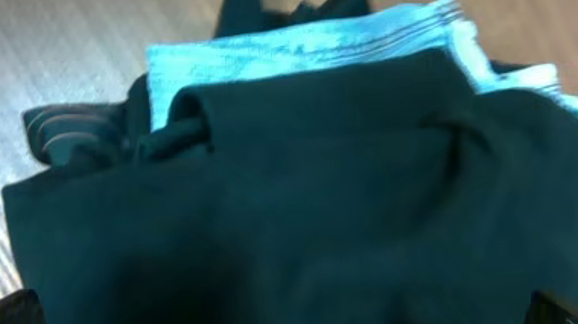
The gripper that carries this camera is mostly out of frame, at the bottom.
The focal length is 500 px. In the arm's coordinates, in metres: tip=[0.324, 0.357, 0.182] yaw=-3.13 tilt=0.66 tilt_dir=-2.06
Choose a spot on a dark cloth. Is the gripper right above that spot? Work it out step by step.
Dark cloth: at (215, 271)
Going straight down, the gripper lands at: (183, 250)
Error right in the picture: about 0.014 m
Error up in the picture: about -0.009 m
Picture right, in the arm's axes = (cos(yaw), sin(yaw)) = (cos(-3.13), sin(-3.13)) = (-1.000, -0.012)
Picture up, in the arm's axes = (-sin(yaw), cos(yaw)) = (0.012, -1.000)
Move = error right * picture right + error up * picture up = 0.014 * (-1.000, -0.012) + (-0.009) * (0.012, -1.000) = (-0.014, 0.009) m
Target = tip + move = (0.324, 0.357) + (-0.014, 0.009) = (0.310, 0.366) m
Length of the move = sqrt((-0.014)^2 + 0.009^2) = 0.017 m
Lined up (within 0.02 m)? 0.017 < 0.02, so yes
